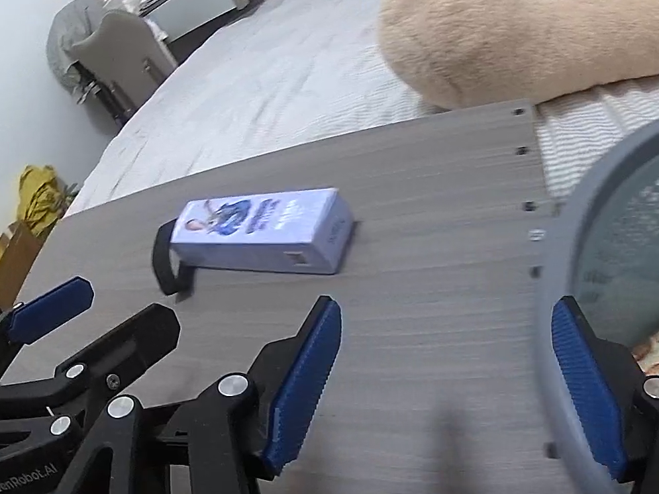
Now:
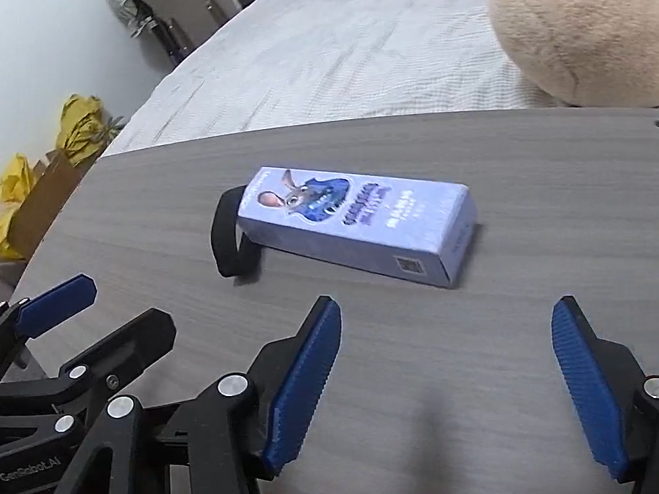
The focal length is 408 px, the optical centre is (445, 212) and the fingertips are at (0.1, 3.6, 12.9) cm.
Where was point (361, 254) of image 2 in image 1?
[262, 257]
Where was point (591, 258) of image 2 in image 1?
[451, 233]
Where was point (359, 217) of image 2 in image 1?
[257, 226]
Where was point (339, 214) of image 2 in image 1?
[243, 226]
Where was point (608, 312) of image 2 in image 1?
[463, 275]
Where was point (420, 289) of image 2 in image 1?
[311, 279]
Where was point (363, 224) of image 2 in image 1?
[260, 231]
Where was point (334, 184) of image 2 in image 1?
[240, 205]
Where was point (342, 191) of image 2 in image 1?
[245, 209]
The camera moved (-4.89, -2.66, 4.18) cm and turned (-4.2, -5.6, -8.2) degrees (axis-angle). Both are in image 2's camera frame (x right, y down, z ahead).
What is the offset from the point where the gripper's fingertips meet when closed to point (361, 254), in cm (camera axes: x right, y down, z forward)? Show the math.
In image 1: (262, 257)
Lens distortion: too large to triangulate
Depth by eye ≈ 20.8 cm
Right of the camera = (x − centre x) × depth / focal length = (361 − 445) × 20.8 / 408 = -4.3 cm
Down from the camera = (y − centre y) × depth / focal length = (254 − 212) × 20.8 / 408 = 2.1 cm
Offset = (right, down, depth) − fingertips = (-4.3, 2.1, 20.8) − (0.1, 3.6, 12.9) = (-4.4, -1.5, 7.9) cm
Between the fingers? no
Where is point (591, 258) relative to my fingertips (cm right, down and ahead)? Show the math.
In image 1: (451, 233)
Lens distortion: too large to triangulate
Depth by eye ≈ 19.4 cm
Right of the camera ≈ 7.3 cm
Down from the camera ≈ 2.3 cm
Offset = (right, down, depth) − fingertips = (7.3, 2.3, 19.4) − (0.1, 3.6, 12.9) = (7.2, -1.3, 6.5) cm
Between the fingers? no
